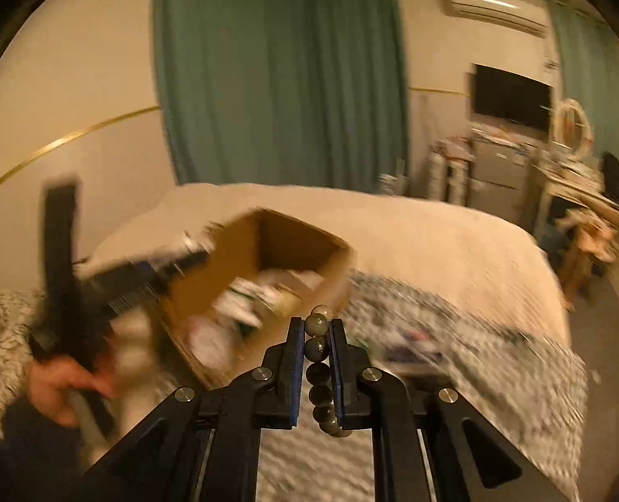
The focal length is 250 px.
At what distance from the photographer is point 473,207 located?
1.544 m

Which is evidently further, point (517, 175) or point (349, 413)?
point (517, 175)

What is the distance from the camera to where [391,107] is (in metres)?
1.849

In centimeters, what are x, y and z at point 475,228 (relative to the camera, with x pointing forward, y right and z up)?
(50.3, 39.4, 5.7)

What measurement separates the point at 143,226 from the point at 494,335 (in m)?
1.078

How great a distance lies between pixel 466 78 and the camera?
1343mm

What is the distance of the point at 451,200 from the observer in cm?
158.5

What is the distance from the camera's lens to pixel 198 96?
1.086 m

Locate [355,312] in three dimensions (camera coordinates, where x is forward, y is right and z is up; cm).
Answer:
(44.4, 8.3, -11.2)

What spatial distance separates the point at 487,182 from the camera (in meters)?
1.418

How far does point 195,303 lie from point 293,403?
1.424ft

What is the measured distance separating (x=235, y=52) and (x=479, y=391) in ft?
6.198

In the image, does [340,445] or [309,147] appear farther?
[309,147]

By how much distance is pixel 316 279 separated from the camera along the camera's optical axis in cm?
38.6

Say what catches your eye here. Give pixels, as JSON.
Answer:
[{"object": "dark bead bracelet", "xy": [319, 368]}]

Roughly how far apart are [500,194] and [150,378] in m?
2.078

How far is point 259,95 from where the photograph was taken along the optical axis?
1.496 meters

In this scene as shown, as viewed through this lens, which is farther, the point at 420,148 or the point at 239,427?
the point at 420,148
